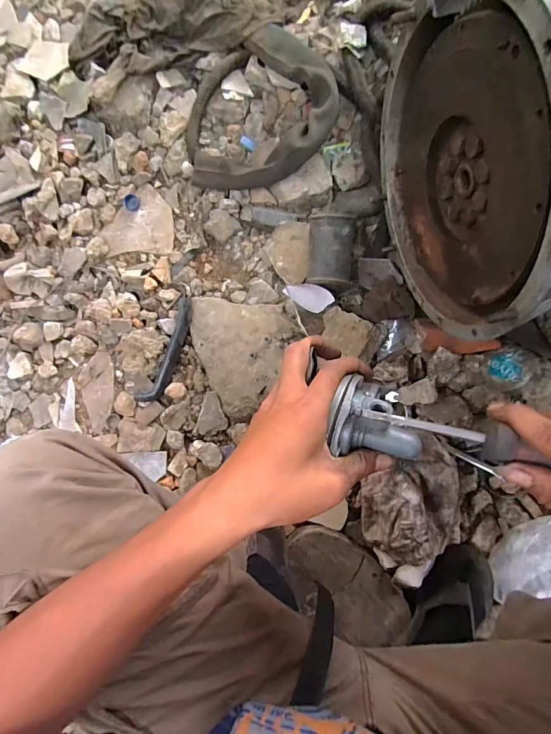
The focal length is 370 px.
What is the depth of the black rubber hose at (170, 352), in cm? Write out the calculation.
Endpoints: (190, 298), (141, 403)
Physical size ≈ 22.0 cm
Size in the image = √((190 − 141)² + (403 − 298)²) = 116 px
Distance from the camera = focal length × physical size ÷ size in the image = 370 × 22.0 ÷ 116 = 70.2 cm
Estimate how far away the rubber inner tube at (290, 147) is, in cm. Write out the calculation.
Endpoints: (267, 24), (267, 187)
Physical size ≈ 29.5 cm
Size in the image = 187 − 24 = 163 px
Distance from the camera = focal length × physical size ÷ size in the image = 370 × 29.5 ÷ 163 = 67.0 cm
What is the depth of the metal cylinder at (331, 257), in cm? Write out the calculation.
Endpoints: (336, 213), (332, 291)
Physical size ≈ 13.8 cm
Size in the image = √((336 − 332)² + (291 − 213)²) = 78 px
Distance from the camera = focal length × physical size ÷ size in the image = 370 × 13.8 ÷ 78 = 65.5 cm
